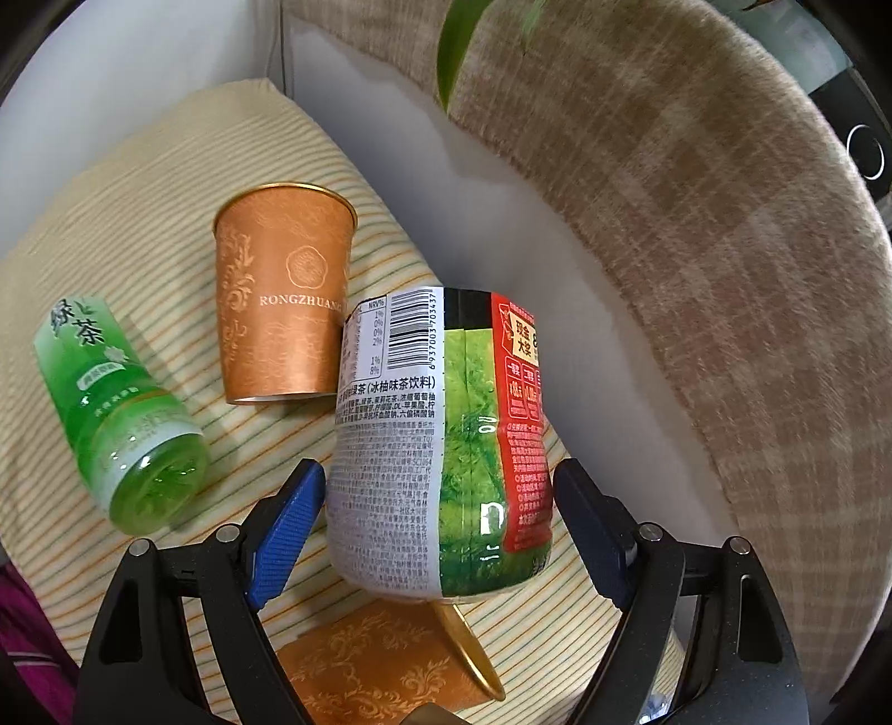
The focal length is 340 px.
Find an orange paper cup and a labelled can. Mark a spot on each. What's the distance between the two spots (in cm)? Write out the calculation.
Orange paper cup: at (283, 237), depth: about 10.8 cm
Labelled can: at (438, 494), depth: about 8.1 cm
Offset across the image: about 9.6 cm
Depth offset = 10.8 - 8.1 = 2.7 cm
Straight-line distance = sqrt(offset across the image^2 + depth offset^2) = sqrt(9.6^2 + 2.7^2) = 10.0 cm
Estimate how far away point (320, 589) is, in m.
0.136
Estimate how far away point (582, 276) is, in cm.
15.5
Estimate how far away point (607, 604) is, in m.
0.164
